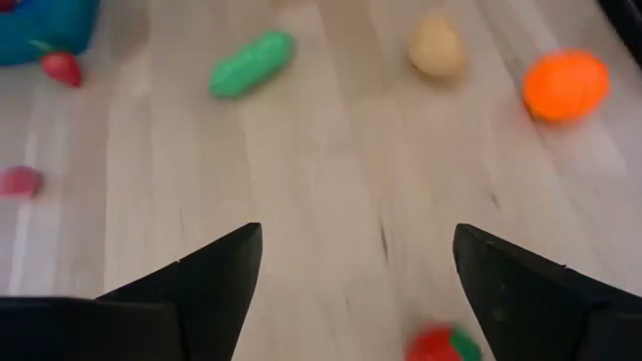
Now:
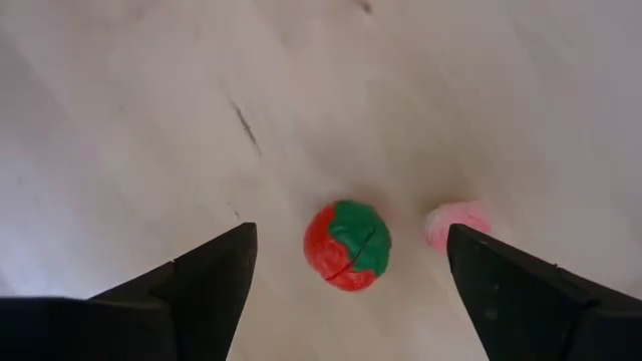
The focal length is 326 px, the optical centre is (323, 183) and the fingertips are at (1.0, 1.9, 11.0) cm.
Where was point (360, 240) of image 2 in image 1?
[469, 358]
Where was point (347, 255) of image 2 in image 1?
out of view
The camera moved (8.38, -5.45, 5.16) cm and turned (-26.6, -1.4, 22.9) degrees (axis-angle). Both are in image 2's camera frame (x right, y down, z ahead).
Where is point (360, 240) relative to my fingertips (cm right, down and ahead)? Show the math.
In image 1: (469, 358)
Lens distortion: small
With the camera's turn undone = (469, 358) rotated by (26.6, 1.4, -22.9) degrees = (490, 132)
Parallax in x = 490 - 360 = 130 px
Pixels from centre = 490 - 323 = 167 px
Depth = (focal length * move right - pixels from centre * move ahead) / parallax = (326 * 8.38 - 167 * 5.16) / 130 = (2731.88 - 861.72) / 130 = 1870.16 / 130 = 14.4 cm
Right of the camera = (x - centre x) * depth / focal length = (360 - 323) * 14.4 / 326 = 1.6 cm
Down from the camera = (y - centre y) * depth / focal length = (240 - 183) * 14.4 / 326 = 2.5 cm
From the fingertips = (right, down, depth) - fingertips = (1.6, 2.5, 14.4) - (1.0, 1.9, 11.0) = (0.6, 0.6, 3.4) cm
Between the fingers? no
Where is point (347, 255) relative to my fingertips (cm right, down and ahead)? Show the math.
In image 1: out of view, so can't triangulate
Estimated depth: about 14.7 cm
Right of the camera = (x - centre x) * depth / focal length = (347 - 323) * 14.7 / 326 = 1.1 cm
Down from the camera = (y - centre y) * depth / focal length = (255 - 183) * 14.7 / 326 = 3.2 cm
From the fingertips = (right, down, depth) - fingertips = (1.1, 3.2, 14.7) - (1.0, 1.9, 11.0) = (0.1, 1.3, 3.7) cm
Between the fingers? no
